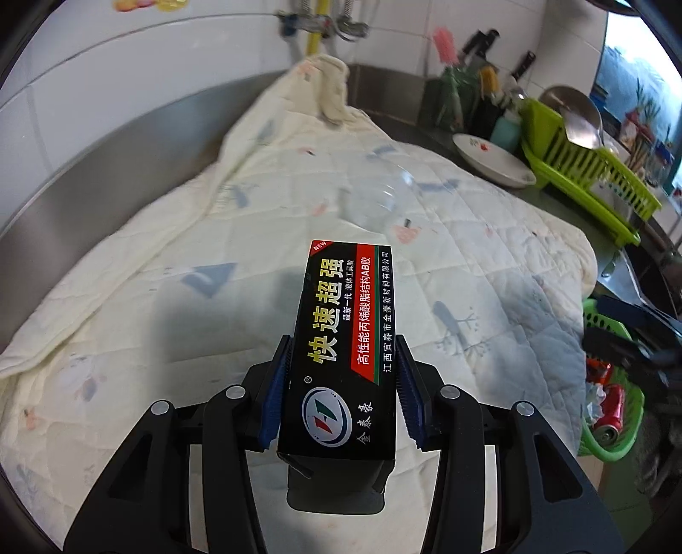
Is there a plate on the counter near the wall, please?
Yes, there is.
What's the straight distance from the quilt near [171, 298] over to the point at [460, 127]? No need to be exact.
70 cm
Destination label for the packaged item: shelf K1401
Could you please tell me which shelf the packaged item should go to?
The packaged item should go to shelf K1401.
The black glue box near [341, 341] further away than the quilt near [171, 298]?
no
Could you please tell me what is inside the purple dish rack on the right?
The rack is green, not purple.
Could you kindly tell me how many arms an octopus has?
An octopus has eight arms.
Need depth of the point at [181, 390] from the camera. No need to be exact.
14 cm
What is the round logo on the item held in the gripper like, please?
A white circle with green and red shapes.
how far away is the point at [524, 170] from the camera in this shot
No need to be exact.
41 cm
